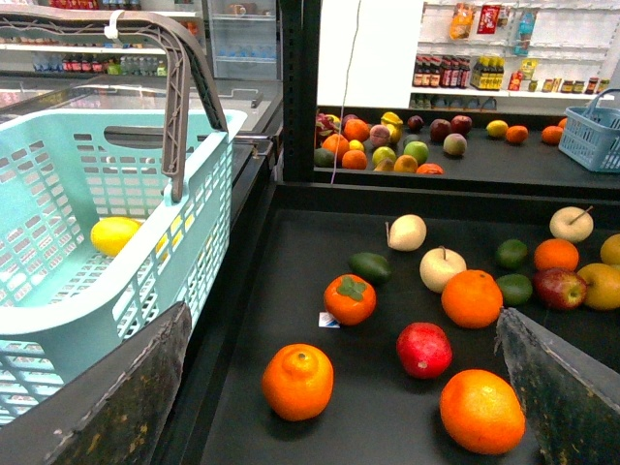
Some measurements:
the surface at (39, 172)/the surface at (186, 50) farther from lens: the surface at (39, 172)
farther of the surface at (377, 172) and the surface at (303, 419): the surface at (377, 172)
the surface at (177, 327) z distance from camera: 9 centimetres
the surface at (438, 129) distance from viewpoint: 148 centimetres
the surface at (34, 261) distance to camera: 48 centimetres
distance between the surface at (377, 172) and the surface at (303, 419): 69 centimetres
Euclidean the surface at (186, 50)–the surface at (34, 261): 36 centimetres
